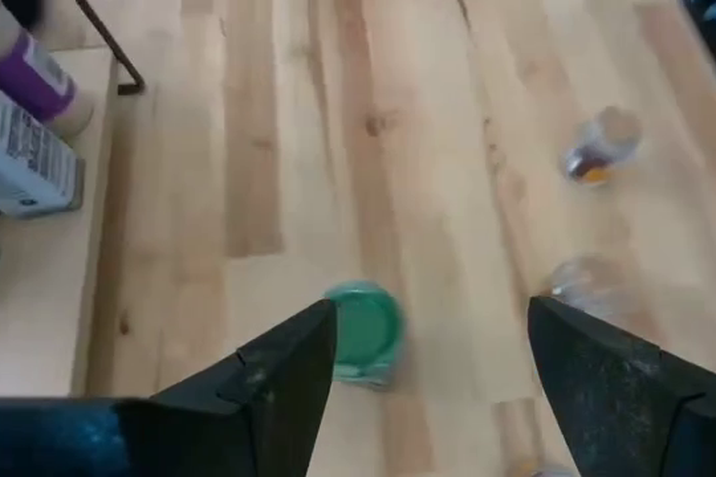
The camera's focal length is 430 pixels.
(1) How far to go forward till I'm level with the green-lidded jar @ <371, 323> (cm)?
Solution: 7.7 centimetres
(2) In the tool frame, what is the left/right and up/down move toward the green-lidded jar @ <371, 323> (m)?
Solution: left by 0.022 metres, then down by 0.048 metres
